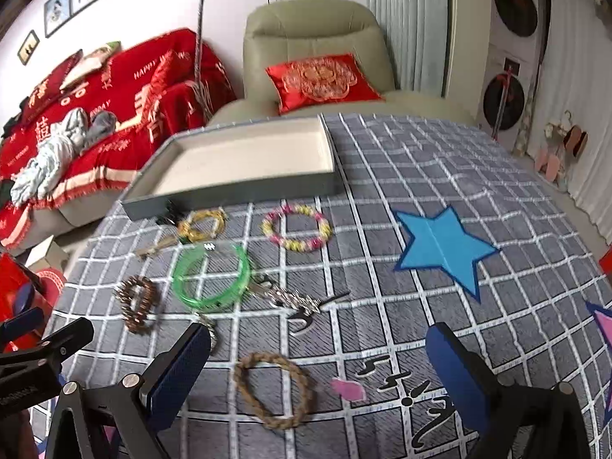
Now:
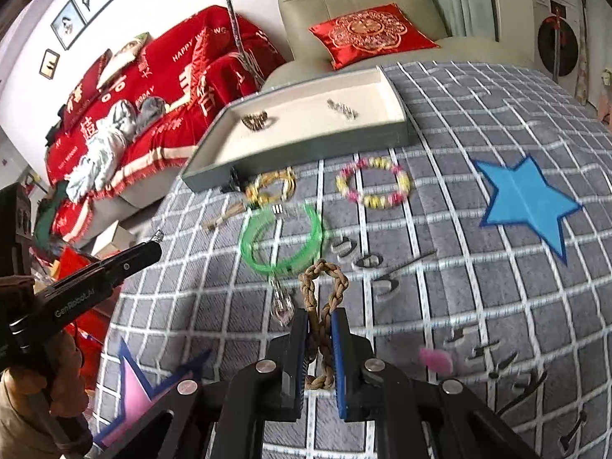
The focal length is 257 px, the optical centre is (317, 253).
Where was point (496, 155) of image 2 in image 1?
[417, 205]
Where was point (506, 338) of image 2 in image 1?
[417, 369]
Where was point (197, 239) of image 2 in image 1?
[129, 265]
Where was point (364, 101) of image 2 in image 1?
[299, 149]
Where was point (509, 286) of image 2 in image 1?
[420, 324]
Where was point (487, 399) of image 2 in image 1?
[403, 423]
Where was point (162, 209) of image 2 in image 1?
[99, 232]
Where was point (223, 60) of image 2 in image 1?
[179, 87]
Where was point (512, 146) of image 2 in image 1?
[434, 197]
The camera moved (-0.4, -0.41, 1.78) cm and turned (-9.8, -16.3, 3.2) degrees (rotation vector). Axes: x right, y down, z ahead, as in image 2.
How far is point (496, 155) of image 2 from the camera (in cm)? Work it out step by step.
Same point in image 1: (417, 205)
Lens distortion: too large to triangulate
Depth: about 21.0 cm
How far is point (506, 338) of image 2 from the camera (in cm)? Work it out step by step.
Same point in image 1: (417, 369)
Lens distortion: too large to triangulate
Depth: about 12.8 cm
